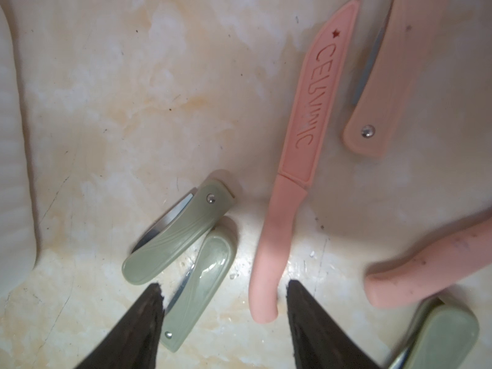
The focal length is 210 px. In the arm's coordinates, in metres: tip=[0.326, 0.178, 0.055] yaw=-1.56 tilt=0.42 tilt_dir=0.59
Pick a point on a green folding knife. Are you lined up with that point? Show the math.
Green folding knife: at (202, 280)
Spot straight below the gripper: (235, 260)
Gap right in the picture ≈ -0.022 m
Gap up in the picture ≈ -0.017 m
Picture right, in the arm's axes = (cos(yaw), sin(yaw)) = (cos(-1.56), sin(-1.56)) = (0.011, -1.000)
Picture up, in the arm's axes = (-sin(yaw), cos(yaw)) = (1.000, 0.011)
Move = gap right × picture right + gap up × picture up = -0.022 × (0.011, -1.000) + (-0.017) × (1.000, 0.011) = (-0.017, 0.022) m
Goal = tip + move = (0.326, 0.178) + (-0.017, 0.022) = (0.309, 0.200) m
Distance to move = √((-0.017)² + 0.022²) = 0.028 m
Lined up (within 0.02 m)? 0.028 ≥ 0.02, so no
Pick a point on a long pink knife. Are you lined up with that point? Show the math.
Long pink knife: at (299, 144)
Spot straight below the gripper: (235, 260)
Gap right in the picture ≈ 0.035 m
Gap up in the picture ≈ 0.068 m
Picture right, in the arm's axes = (cos(yaw), sin(yaw)) = (cos(-1.56), sin(-1.56)) = (0.011, -1.000)
Picture up, in the arm's axes = (-sin(yaw), cos(yaw)) = (1.000, 0.011)
Move = gap right × picture right + gap up × picture up = 0.035 × (0.011, -1.000) + 0.068 × (1.000, 0.011) = (0.068, -0.034) m
Goal = tip + move = (0.326, 0.178) + (0.068, -0.034) = (0.394, 0.144) m
Distance to move = √(0.068² + (-0.034)²) = 0.076 m
Lined up (within 0.02 m)? 0.076 ≥ 0.02, so no
